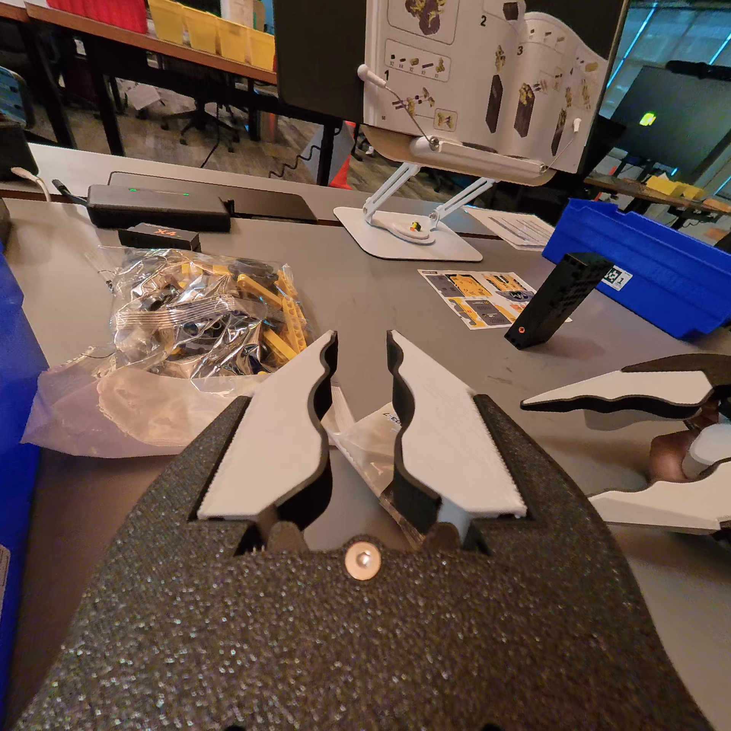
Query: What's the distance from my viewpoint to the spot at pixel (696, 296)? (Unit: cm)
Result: 44.5 centimetres.
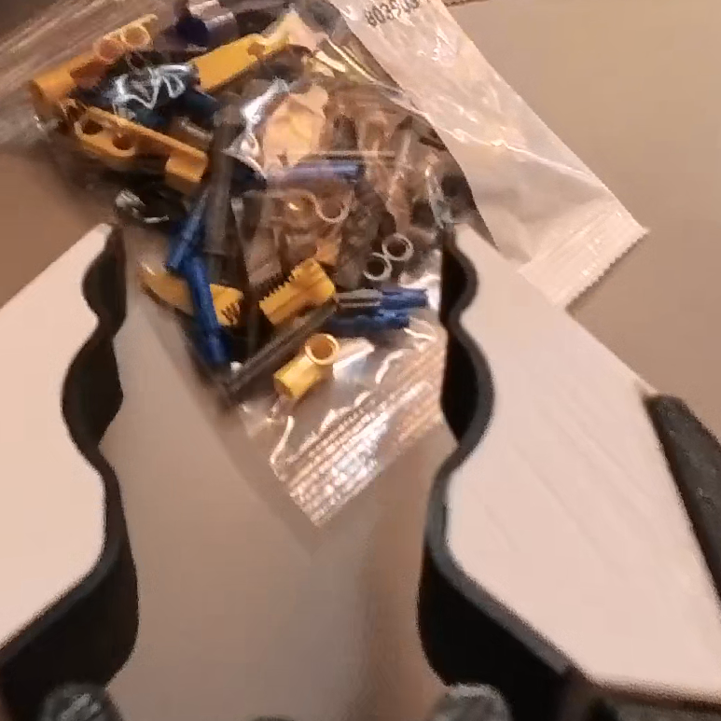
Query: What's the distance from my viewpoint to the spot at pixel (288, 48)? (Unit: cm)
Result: 17.7 centimetres.
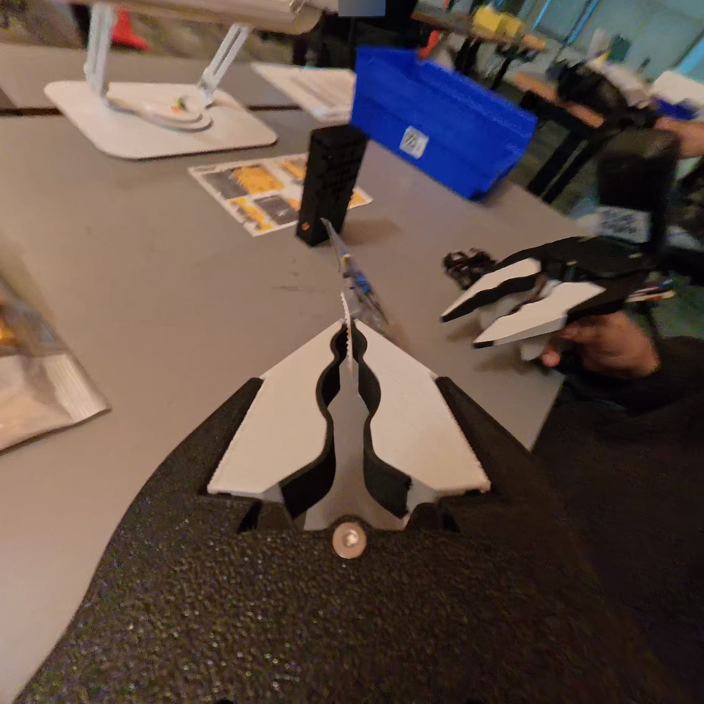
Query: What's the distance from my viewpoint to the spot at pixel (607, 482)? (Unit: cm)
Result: 23.3 centimetres.
